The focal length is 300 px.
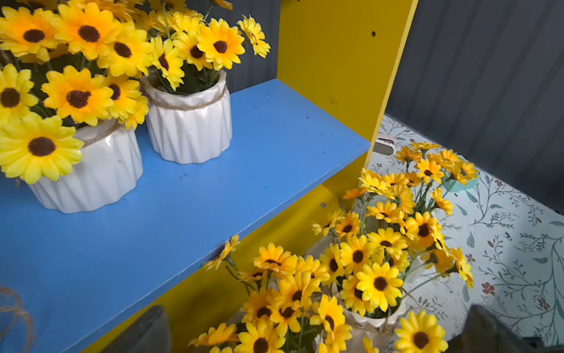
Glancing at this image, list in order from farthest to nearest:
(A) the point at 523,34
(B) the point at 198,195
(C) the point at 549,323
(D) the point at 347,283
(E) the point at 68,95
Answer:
(A) the point at 523,34, (C) the point at 549,323, (B) the point at 198,195, (D) the point at 347,283, (E) the point at 68,95

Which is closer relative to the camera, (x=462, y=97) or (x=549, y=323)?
(x=549, y=323)

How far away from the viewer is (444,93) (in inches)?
25.65

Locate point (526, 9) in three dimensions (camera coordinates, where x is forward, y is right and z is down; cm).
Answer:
(46.9, 43.5, -27.7)

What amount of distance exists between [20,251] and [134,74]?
0.168 meters

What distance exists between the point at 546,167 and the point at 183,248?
0.688 meters

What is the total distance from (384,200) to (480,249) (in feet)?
0.779

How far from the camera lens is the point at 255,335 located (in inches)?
9.47

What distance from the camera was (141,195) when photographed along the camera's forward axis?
31.6 centimetres

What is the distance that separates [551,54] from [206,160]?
0.604m

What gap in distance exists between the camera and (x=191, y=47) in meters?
0.269

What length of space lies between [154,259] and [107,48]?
15.8 cm

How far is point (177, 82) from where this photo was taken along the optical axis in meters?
0.252

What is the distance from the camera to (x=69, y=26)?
0.187 m

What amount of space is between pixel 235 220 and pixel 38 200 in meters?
0.171

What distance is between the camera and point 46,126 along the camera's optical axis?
0.193m

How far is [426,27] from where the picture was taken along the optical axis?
61.5cm

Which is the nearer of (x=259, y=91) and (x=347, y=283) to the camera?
(x=347, y=283)

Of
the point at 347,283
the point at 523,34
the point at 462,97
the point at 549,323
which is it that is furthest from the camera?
the point at 462,97

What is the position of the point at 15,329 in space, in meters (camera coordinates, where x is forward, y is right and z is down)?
(0.234, -0.177, 0.094)

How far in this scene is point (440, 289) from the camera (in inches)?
16.47

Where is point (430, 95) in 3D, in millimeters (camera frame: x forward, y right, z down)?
(678, 359, -182)

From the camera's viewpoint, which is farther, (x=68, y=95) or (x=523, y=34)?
(x=523, y=34)
